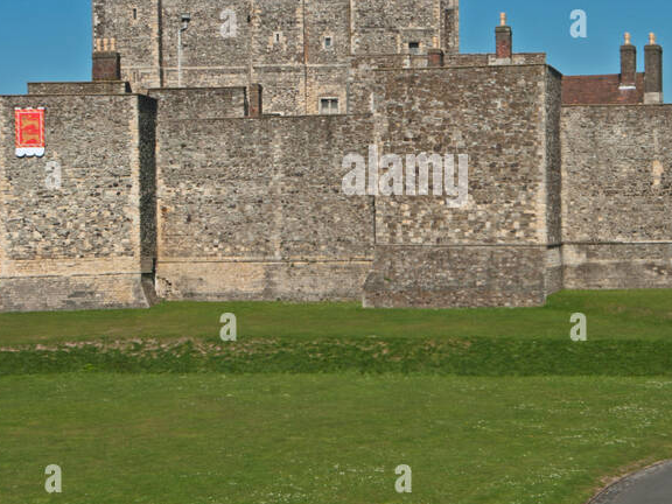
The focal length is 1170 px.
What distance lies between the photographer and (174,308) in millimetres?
45240

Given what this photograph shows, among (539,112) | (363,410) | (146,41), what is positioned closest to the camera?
(363,410)

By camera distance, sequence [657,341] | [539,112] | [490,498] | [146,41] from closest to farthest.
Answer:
[490,498], [657,341], [539,112], [146,41]

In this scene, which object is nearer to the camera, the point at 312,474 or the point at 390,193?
the point at 312,474

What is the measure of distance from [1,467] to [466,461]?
9.15 meters

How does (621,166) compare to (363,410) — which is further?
(621,166)

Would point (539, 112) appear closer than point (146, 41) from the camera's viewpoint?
Yes

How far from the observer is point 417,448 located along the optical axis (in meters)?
23.9

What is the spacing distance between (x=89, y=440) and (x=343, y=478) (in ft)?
24.5

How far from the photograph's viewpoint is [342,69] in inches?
2366

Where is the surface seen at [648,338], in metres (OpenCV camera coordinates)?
(9.59, 2.67, 35.39)

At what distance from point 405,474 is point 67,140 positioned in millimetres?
28889

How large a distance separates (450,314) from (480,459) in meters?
18.2

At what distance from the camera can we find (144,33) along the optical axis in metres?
61.6

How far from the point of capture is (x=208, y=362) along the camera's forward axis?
36.1m

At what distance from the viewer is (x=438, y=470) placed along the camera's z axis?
21641mm

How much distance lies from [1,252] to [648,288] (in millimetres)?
25146

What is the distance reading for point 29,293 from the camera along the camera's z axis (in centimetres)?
4591

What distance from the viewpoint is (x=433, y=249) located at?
142 feet

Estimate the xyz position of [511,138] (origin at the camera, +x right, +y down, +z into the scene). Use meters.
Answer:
(6.45, -4.18, 42.50)

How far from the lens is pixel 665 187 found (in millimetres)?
44596

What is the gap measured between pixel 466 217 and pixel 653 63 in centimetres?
1283

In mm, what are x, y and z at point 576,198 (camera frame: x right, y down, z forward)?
(9518, -2097, 45580)
